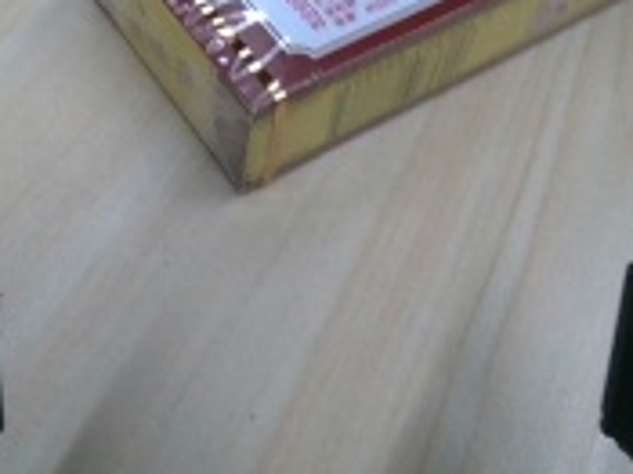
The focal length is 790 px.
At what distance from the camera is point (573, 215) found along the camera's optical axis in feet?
0.489

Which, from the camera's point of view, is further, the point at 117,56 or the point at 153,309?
the point at 117,56

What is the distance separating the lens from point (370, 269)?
0.138 m

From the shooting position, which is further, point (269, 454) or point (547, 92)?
point (547, 92)

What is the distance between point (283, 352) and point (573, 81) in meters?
0.085

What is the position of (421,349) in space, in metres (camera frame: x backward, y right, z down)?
(-0.132, 0.017, 0.019)

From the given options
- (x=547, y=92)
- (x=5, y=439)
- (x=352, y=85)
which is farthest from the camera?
(x=547, y=92)

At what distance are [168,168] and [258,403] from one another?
47mm

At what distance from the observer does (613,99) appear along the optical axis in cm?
16.4

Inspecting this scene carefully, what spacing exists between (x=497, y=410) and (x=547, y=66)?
0.248 feet

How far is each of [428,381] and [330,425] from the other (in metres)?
0.018

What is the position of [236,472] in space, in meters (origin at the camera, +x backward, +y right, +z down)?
(-0.118, -0.012, 0.036)

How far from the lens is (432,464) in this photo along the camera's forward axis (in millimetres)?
122

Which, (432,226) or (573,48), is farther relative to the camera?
(573,48)

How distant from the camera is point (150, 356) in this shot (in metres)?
0.125

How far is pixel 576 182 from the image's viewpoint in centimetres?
15.3

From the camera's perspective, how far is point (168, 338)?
0.127 m

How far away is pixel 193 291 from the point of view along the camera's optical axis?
131 millimetres

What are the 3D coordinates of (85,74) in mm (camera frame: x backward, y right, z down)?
(-151, -45, -32)

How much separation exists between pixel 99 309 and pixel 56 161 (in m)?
0.031

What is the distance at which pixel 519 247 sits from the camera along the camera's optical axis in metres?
0.144

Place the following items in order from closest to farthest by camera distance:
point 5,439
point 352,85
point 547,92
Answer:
1. point 5,439
2. point 352,85
3. point 547,92

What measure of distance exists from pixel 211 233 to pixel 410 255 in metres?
0.035
